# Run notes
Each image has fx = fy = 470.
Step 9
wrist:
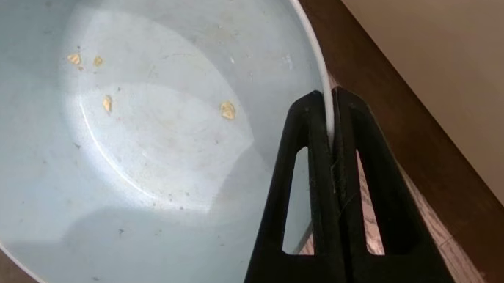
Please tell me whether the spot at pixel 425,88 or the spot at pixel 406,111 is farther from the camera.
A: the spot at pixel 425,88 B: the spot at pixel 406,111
B
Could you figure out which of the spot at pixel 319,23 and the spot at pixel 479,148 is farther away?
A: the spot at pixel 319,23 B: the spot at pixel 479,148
A
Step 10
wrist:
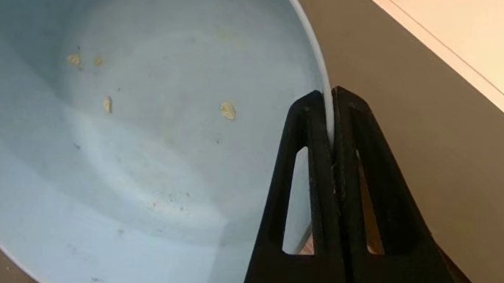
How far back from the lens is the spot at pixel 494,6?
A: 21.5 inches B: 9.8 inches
A
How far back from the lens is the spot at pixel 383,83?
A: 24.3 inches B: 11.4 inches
A
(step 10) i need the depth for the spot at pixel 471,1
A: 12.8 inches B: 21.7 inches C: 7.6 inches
B
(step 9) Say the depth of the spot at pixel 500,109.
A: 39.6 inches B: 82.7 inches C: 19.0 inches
C
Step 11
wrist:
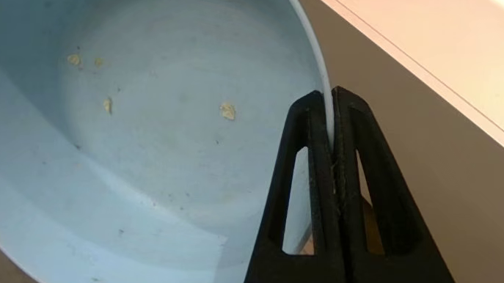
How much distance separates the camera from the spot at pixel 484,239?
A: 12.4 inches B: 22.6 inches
B
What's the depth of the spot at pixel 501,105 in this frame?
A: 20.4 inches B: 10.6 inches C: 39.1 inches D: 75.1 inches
A
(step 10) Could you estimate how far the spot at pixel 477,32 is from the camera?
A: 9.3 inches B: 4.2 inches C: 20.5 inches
C
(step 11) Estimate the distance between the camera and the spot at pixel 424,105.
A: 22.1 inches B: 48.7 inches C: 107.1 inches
A
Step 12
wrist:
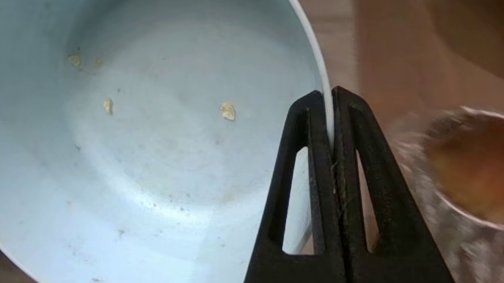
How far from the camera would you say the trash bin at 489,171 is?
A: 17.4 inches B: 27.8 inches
B
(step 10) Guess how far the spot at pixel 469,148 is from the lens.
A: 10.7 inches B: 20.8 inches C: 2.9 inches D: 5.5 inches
B
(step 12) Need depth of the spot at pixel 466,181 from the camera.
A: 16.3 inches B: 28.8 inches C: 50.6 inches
B
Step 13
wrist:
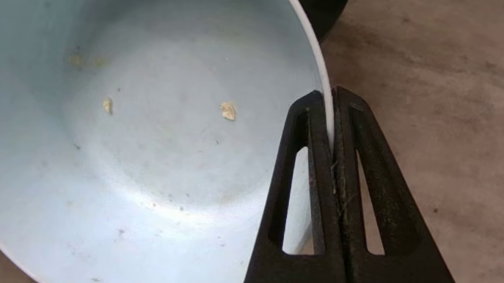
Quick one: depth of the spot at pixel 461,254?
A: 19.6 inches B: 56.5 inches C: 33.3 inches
C
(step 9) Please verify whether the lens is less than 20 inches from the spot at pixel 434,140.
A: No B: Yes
A
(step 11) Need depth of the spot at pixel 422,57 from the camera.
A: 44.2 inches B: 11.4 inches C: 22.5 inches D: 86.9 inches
C
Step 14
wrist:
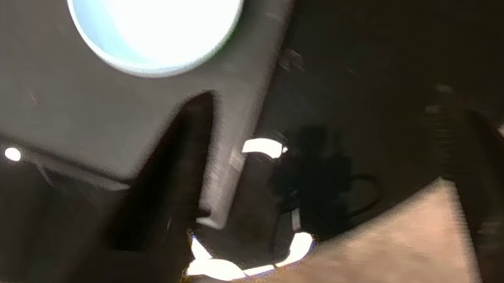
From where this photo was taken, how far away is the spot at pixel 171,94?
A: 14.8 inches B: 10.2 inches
A
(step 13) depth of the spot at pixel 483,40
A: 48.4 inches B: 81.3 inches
A
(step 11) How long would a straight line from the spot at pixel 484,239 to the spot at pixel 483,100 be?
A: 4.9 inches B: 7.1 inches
B
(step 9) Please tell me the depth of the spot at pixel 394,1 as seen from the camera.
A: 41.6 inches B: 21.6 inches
B
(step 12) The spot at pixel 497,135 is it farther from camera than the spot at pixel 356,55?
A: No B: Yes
A
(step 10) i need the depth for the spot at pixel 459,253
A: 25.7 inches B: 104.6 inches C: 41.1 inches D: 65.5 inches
A
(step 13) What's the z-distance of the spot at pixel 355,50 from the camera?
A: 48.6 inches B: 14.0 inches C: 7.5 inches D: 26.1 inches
A
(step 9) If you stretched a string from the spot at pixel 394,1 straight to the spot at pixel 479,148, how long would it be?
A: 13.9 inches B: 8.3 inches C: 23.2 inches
B
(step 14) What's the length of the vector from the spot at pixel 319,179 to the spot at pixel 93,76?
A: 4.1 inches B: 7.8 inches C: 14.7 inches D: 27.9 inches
B
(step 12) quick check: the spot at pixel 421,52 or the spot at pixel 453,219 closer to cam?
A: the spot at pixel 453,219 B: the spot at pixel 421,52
A
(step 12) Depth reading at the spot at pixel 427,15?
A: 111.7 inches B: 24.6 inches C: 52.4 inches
C
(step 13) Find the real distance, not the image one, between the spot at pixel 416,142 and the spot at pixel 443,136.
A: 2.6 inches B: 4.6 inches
A
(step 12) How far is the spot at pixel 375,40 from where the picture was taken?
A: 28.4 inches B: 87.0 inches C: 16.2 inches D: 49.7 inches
D
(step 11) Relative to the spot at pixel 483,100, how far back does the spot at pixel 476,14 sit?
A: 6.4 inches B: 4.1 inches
B
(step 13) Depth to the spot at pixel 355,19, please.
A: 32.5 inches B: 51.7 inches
B
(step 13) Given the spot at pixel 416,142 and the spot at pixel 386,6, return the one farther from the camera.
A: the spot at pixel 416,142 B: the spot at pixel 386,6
B
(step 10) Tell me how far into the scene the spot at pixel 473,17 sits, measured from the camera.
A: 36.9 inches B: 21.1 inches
B
